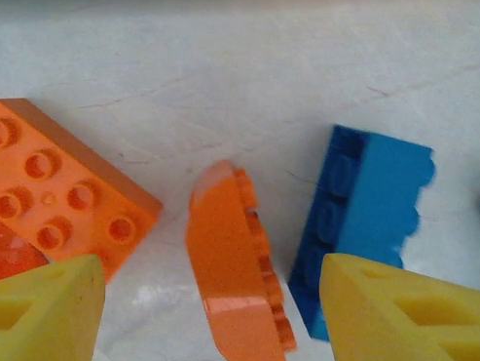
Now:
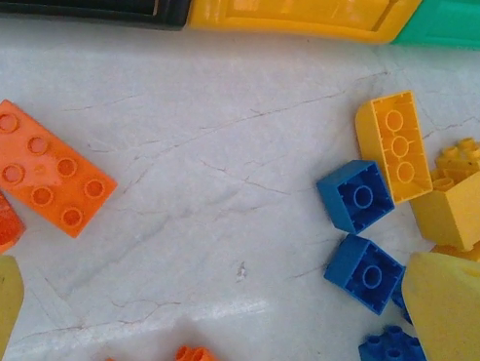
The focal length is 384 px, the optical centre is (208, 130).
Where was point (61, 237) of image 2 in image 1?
hidden
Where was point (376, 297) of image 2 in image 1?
out of view
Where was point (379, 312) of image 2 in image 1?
out of view
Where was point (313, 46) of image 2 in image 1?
out of view
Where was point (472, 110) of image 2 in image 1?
out of view
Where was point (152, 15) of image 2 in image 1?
out of view
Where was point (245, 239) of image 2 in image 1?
hidden
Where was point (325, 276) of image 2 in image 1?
out of view
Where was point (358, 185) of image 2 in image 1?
out of view
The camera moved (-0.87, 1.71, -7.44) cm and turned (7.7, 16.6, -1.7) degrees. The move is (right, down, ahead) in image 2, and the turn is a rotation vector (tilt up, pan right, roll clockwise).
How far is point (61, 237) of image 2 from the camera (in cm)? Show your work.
Same point in image 1: hidden, so can't triangulate
Estimated depth ≈ 19.0 cm
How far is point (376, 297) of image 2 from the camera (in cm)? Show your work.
Same point in image 1: out of view, so can't triangulate
Estimated depth ≈ 21.9 cm
